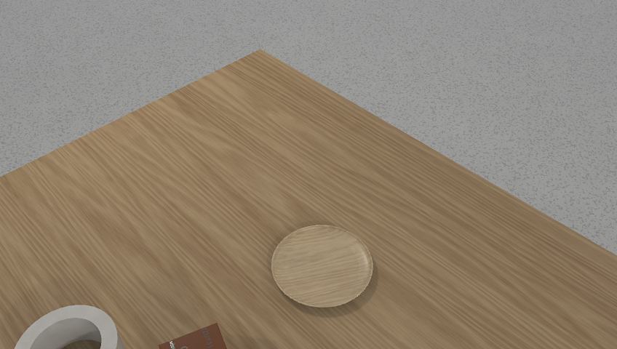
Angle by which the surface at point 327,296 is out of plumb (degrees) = 87
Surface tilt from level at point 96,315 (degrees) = 0
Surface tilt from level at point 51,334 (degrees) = 90
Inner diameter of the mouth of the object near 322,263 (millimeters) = 130
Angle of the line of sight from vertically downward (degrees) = 46
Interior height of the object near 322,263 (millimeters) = 8
